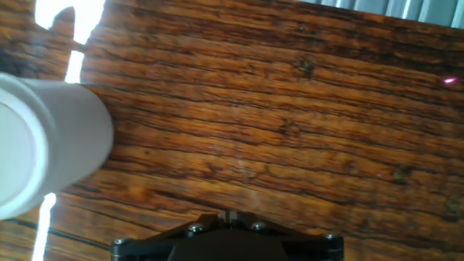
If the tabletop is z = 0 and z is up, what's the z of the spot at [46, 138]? about 0.143 meters
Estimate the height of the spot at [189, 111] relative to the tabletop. about 0.000 meters
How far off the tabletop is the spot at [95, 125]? about 0.052 meters
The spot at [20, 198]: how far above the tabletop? about 0.144 meters
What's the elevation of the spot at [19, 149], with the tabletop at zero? about 0.150 meters
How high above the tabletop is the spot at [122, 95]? about 0.000 meters
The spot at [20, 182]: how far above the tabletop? about 0.145 meters
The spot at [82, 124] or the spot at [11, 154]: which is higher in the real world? the spot at [11, 154]
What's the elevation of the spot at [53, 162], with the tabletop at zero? about 0.134 meters
